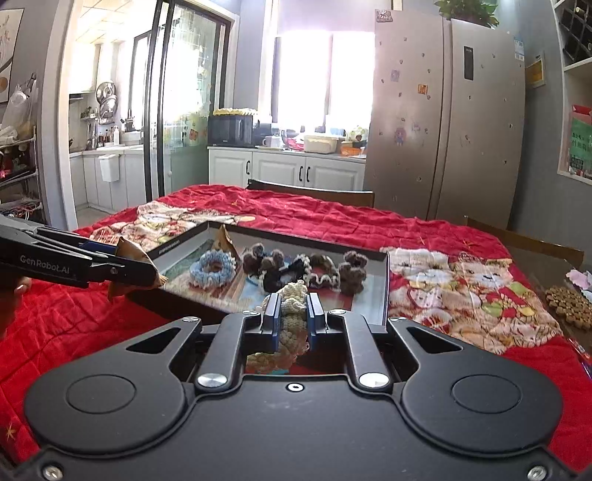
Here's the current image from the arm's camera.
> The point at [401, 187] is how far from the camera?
4.7 ft
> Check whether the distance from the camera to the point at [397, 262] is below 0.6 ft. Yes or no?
no
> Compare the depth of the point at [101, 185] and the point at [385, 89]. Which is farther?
the point at [101, 185]
